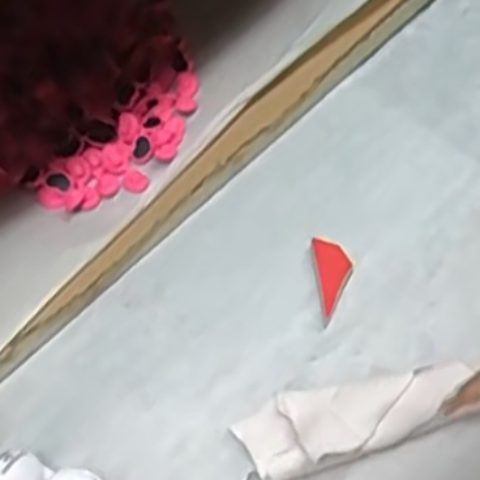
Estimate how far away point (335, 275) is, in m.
0.35
